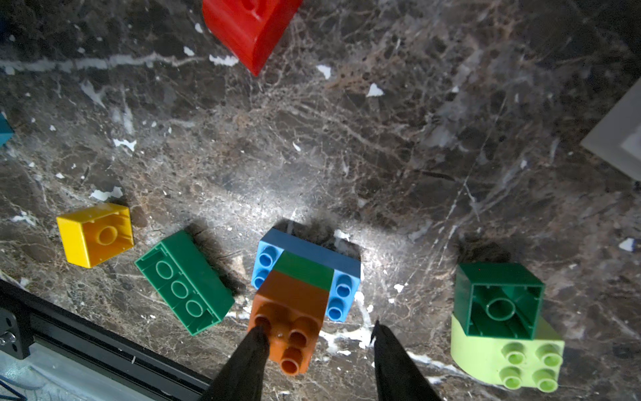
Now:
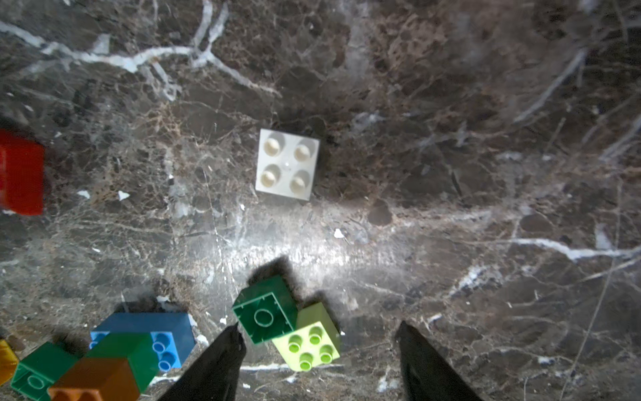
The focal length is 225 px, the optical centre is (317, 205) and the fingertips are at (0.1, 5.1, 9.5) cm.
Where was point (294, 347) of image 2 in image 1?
[516, 357]
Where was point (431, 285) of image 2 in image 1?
out of view
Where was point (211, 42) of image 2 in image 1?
out of view
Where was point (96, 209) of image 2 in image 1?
[328, 96]
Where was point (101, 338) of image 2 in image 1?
[275, 253]
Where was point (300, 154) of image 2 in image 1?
out of view
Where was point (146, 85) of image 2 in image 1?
out of view
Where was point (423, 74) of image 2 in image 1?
out of view
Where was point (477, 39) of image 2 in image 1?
out of view
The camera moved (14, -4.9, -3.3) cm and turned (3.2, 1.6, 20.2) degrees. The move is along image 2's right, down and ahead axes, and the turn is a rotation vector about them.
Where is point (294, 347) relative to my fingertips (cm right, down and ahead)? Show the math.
Match in image 1: (516, 357)
Lens distortion: small
With the camera's turn undone = (516, 357) rotated by (-3.2, -1.6, -20.2) degrees = (553, 293)
Shift in x = 553 - 294 = 259 px
Pixels from centre = 553 - 317 = 236 px
Depth = (focal length * move right - pixels from centre * move ahead) / shift = (225 * 14 - 236 * (-3.3)) / 259 = (3150 - (-778.8)) / 259 = 3928.8 / 259 = 15.2 cm
Right of the camera ~ -1.5 cm
Down from the camera ~ 8.9 cm
Offset = (right, down, depth) - fingertips = (-1.5, 8.9, 15.2) - (0.1, 5.1, 9.5) = (-1.6, 3.8, 5.7) cm
Between the fingers? no
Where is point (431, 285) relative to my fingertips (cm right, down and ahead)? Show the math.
Match in image 1: out of view, so can't triangulate
Estimated depth ~ 16.1 cm
Right of the camera ~ 8.2 cm
Down from the camera ~ 5.3 cm
Offset = (right, down, depth) - fingertips = (8.2, 5.3, 16.1) - (0.1, 5.1, 9.5) = (8.1, 0.2, 6.6) cm
Between the fingers? no
